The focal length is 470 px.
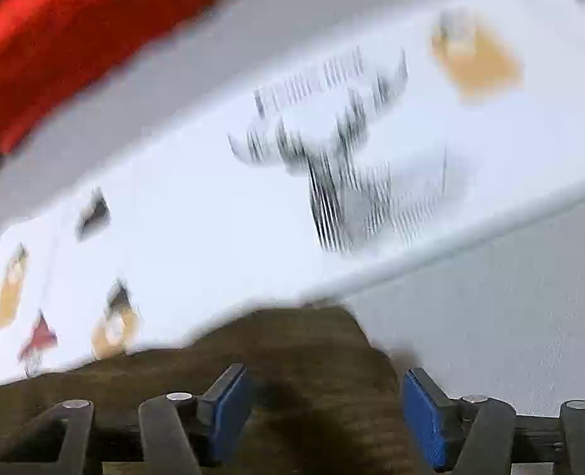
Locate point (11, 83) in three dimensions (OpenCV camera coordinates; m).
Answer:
(-0.539, -0.298, 0.753)

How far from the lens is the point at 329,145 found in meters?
0.407

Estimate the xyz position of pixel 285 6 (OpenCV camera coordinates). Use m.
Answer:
(-0.015, -0.332, 0.623)

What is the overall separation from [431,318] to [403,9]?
37.6 cm

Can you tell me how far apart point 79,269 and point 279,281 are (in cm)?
27.5

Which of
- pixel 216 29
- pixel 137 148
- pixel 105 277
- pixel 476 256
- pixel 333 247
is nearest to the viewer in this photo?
pixel 476 256

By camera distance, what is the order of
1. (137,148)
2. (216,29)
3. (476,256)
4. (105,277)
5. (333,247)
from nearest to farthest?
1. (476,256)
2. (333,247)
3. (105,277)
4. (137,148)
5. (216,29)

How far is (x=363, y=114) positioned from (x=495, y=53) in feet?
0.445

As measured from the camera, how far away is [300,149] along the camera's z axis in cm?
42.2

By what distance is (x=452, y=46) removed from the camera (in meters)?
0.407

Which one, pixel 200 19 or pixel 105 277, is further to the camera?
pixel 200 19

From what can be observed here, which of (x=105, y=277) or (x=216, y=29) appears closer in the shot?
(x=105, y=277)

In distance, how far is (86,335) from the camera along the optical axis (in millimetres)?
428

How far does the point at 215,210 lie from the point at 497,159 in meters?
0.250

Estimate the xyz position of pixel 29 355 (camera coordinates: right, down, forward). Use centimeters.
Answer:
(-29.9, 12.7, 46.1)

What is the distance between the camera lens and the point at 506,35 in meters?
0.382

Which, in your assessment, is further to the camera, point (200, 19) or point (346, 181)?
point (200, 19)

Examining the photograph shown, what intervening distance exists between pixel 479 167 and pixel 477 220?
47 millimetres

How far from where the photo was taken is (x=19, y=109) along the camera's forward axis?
81.6 centimetres

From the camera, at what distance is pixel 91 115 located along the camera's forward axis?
738mm

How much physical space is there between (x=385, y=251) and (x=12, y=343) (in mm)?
457

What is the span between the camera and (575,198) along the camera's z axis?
0.266m

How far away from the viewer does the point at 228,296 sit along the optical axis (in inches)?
14.40
